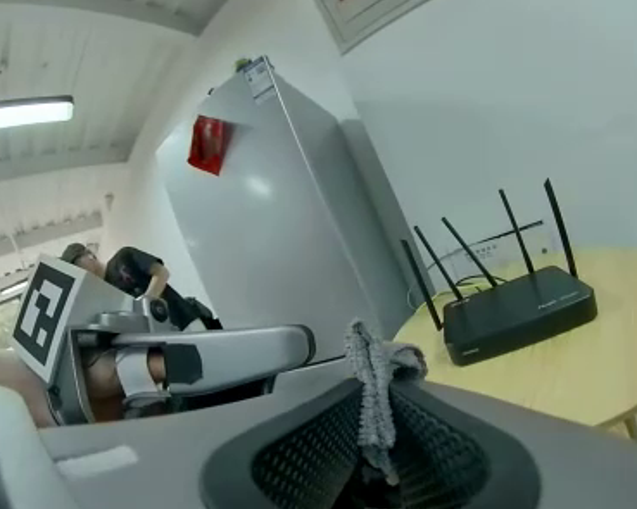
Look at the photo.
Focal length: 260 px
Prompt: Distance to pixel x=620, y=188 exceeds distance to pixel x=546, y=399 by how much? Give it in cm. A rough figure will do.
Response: About 20 centimetres.

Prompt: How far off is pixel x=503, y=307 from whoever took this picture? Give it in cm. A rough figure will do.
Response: About 35 centimetres.

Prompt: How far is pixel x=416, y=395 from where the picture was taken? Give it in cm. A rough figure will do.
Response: About 8 centimetres.

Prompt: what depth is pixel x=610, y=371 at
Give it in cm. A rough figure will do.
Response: About 16 centimetres.

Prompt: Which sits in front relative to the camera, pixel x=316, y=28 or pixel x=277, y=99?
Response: Pixel x=277, y=99.

